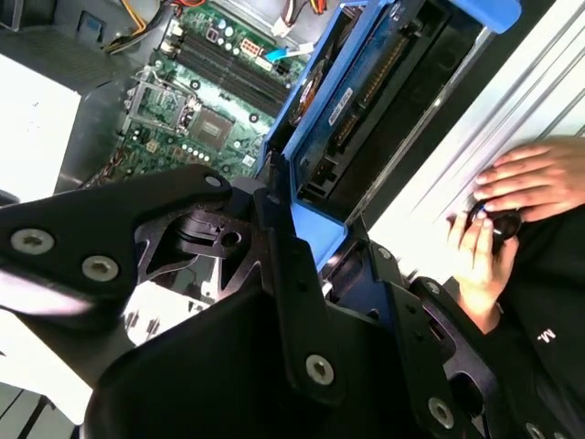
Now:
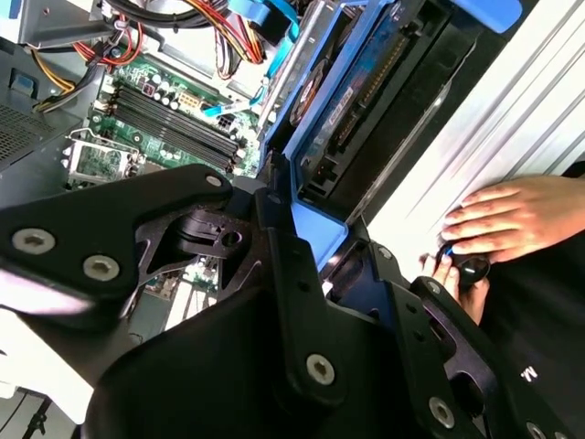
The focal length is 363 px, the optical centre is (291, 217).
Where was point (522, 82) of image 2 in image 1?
[560, 43]
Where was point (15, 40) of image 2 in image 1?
out of view
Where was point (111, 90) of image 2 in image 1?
[179, 32]
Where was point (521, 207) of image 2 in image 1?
[553, 164]
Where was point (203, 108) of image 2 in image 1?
[263, 54]
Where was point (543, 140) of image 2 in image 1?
[575, 102]
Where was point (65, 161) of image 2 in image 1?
[128, 102]
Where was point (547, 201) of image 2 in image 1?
[578, 160]
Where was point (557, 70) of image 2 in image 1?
out of view
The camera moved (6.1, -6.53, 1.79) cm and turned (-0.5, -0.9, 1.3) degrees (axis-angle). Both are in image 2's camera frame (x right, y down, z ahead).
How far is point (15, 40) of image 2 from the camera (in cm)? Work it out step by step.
Match in image 1: out of view, so can't triangulate
Depth ≈ 21.0 cm
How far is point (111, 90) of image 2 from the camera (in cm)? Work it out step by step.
Match in image 1: (179, 32)
Lens distortion: small
With the camera's turn undone = (179, 32) rotated by (0.5, 0.9, -1.3) degrees = (181, 31)
Disparity in x = 181 - 111 = 70 px
Pixels from centre = 181 - 291 = -110 px
Depth = (focal length × move right - pixels from centre × move ahead) / disparity = (363 × 6.1 - (-110) × 1.79) / 70 = (2214.3 - (-196.9)) / 70 = 2411.2 / 70 = 34.4 cm
